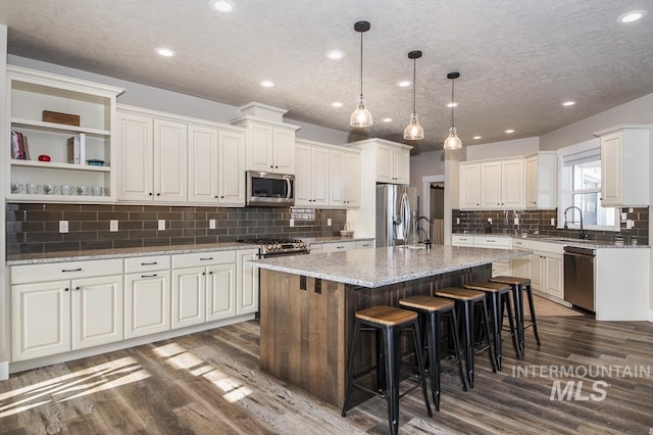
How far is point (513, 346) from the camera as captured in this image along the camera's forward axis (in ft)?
11.2

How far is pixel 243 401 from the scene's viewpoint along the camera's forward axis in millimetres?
2504

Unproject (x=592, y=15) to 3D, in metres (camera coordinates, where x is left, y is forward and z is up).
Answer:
(-1.87, 2.70, 1.42)

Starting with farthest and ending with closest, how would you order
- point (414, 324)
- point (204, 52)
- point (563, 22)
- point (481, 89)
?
point (481, 89) → point (204, 52) → point (563, 22) → point (414, 324)

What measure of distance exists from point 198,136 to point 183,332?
2.11 m

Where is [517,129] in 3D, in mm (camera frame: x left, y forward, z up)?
(-3124, 6250, 1441)

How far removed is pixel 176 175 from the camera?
4102 millimetres

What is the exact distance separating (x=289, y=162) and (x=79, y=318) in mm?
2906

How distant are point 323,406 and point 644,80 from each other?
4515 mm

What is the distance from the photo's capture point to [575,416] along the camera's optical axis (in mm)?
2328

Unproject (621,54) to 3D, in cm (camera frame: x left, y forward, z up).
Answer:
(-258, 335, 142)

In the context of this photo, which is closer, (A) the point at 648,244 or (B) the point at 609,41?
(B) the point at 609,41

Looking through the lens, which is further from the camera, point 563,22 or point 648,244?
point 648,244

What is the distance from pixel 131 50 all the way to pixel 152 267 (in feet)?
6.29

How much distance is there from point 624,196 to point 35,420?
5844 mm

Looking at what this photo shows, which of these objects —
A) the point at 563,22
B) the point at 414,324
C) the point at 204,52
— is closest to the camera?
the point at 414,324

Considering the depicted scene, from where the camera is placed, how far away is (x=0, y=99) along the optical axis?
2869mm

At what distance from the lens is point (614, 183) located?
459cm

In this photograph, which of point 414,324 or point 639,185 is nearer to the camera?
point 414,324

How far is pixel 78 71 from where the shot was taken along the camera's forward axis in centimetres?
376

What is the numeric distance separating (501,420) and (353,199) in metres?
4.15

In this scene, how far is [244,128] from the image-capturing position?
185 inches

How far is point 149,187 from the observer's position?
3910 mm
